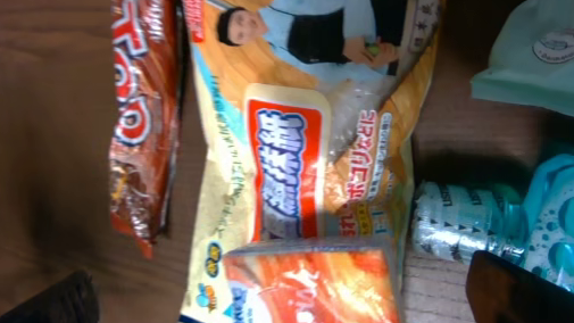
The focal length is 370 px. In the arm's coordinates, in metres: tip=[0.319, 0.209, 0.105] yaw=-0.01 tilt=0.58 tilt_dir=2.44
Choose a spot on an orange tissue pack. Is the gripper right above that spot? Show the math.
Orange tissue pack: at (315, 308)
Where the gripper would land: (334, 238)
Offset right in the picture ≈ -0.006 m
Offset up in the picture ≈ -0.027 m
Picture right, in the arm's axes = (cos(yaw), sin(yaw)) = (cos(-0.01), sin(-0.01)) = (1.000, -0.010)
Picture up, in the arm's axes = (-sin(yaw), cos(yaw)) = (0.010, 1.000)
Move = offset right × picture right + offset up × picture up = -0.006 × (1.000, -0.010) + (-0.027) × (0.010, 1.000) = (-0.006, -0.027) m
Goal = tip + move = (0.319, 0.209) + (-0.006, -0.027) = (0.313, 0.182) m
Length of the move = √((-0.006)² + (-0.027)²) = 0.028 m
Lined up (within 0.02 m)? 0.028 ≥ 0.02, so no
